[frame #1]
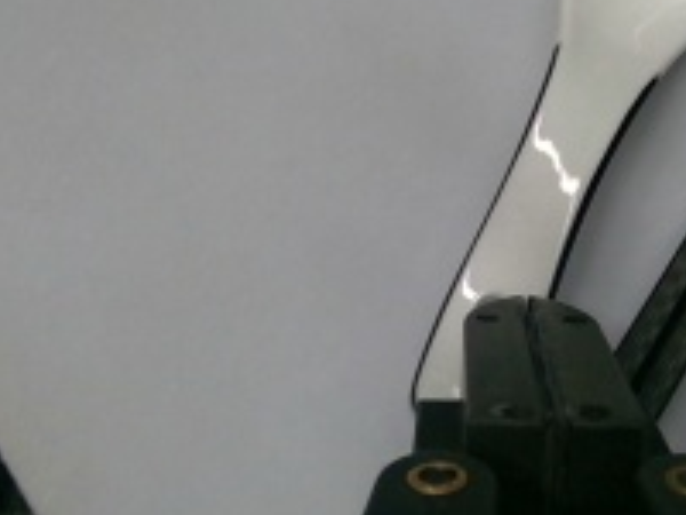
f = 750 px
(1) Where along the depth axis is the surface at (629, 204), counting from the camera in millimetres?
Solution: 123 millimeters
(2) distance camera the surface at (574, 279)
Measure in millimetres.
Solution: 121 millimeters
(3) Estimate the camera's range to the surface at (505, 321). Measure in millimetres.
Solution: 90 millimeters
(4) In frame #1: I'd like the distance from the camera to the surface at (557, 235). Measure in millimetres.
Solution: 113 millimeters
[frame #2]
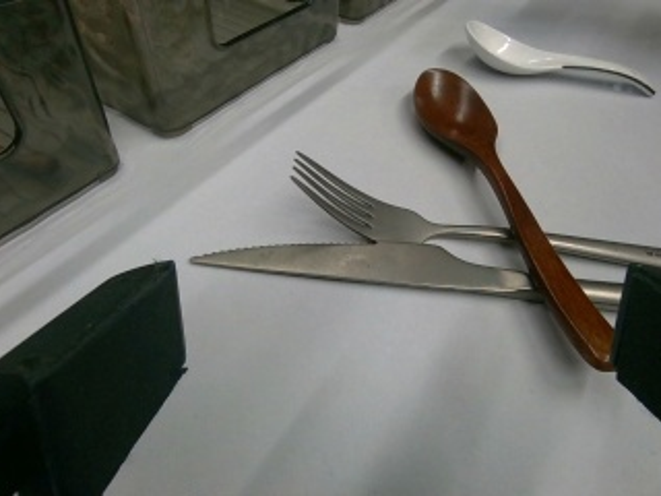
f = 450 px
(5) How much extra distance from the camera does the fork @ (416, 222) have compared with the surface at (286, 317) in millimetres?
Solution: 29 millimeters
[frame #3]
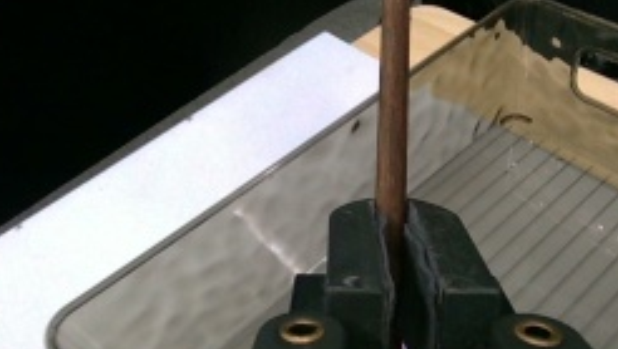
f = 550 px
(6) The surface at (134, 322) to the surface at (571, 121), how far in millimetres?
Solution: 239 millimeters
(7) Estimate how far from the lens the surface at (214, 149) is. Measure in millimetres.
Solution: 350 millimeters
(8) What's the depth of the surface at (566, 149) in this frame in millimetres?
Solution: 291 millimeters
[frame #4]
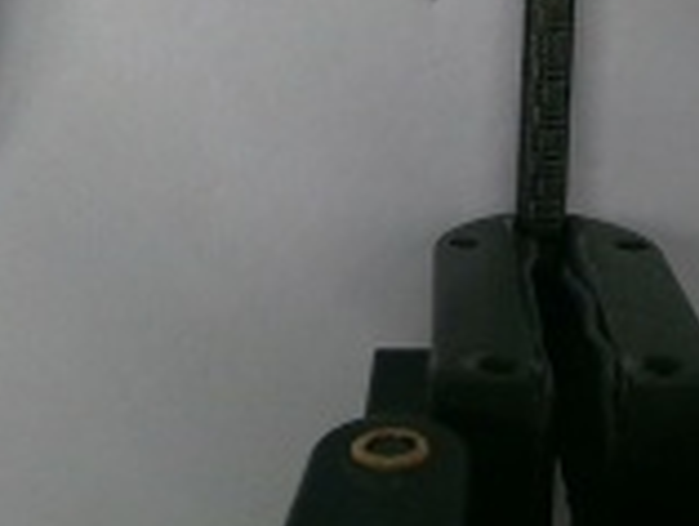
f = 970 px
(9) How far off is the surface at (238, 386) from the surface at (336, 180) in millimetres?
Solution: 25 millimeters
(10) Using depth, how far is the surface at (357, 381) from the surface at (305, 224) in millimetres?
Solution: 18 millimeters
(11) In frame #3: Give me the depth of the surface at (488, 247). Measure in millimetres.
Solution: 260 millimeters
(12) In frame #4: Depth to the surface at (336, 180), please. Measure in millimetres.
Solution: 102 millimeters
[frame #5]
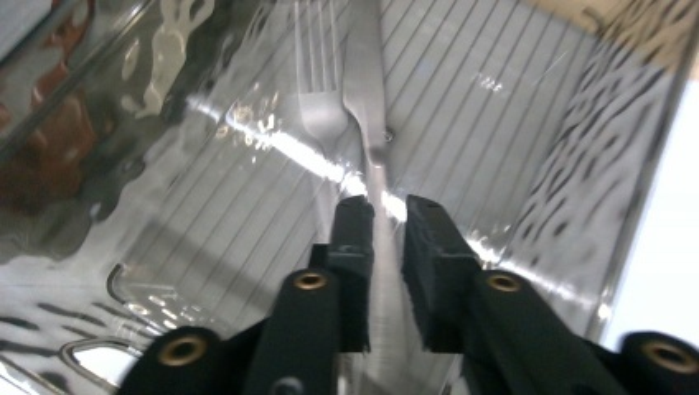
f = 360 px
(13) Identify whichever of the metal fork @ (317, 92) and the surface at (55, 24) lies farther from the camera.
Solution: The metal fork @ (317, 92)
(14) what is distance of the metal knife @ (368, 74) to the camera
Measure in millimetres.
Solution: 186 millimeters
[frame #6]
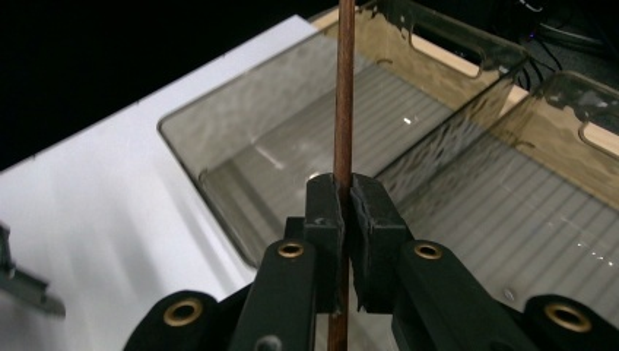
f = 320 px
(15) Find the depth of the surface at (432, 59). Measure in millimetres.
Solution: 326 millimeters
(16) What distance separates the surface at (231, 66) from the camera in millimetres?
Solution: 407 millimeters
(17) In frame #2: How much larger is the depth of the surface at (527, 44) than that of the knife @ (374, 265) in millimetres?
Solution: 141 millimeters
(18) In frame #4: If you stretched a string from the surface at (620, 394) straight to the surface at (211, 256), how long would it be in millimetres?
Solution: 50 millimeters
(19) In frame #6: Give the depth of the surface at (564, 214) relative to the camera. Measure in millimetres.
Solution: 242 millimeters
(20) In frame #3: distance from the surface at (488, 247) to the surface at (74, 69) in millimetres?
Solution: 597 millimeters
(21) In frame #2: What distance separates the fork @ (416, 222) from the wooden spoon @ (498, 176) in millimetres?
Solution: 42 millimeters
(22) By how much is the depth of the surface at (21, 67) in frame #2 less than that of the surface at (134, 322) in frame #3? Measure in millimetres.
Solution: 63 millimeters
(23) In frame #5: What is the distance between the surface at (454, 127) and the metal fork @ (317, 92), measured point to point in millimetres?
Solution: 71 millimeters
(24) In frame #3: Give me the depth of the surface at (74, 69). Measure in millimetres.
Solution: 693 millimeters
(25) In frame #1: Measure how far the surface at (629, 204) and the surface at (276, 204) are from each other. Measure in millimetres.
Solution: 64 millimeters
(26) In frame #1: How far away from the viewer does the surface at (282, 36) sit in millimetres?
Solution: 159 millimeters
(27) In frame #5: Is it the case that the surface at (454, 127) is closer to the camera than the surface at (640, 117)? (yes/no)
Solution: No
